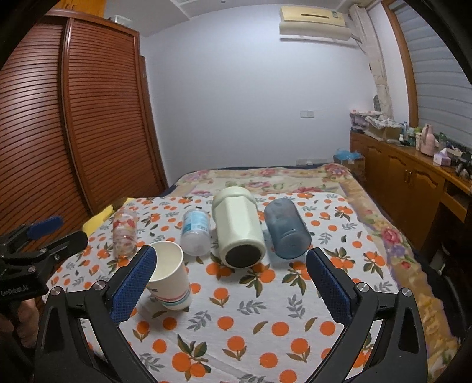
From the white paper cup at 169,285 to the orange-print cloth at 261,321 it is 122 mm.
From the slatted wooden wardrobe at 79,146 to the blue tumbler at 291,237 it is 999 mm.
In reality, the blue tumbler at 291,237 is 58 mm wide.
Between the orange-print cloth at 261,321 and the blue tumbler at 291,237, the one that comes first in depth is the orange-print cloth.
The distance from the camera to the white paper cup at 169,285 is 181 mm.
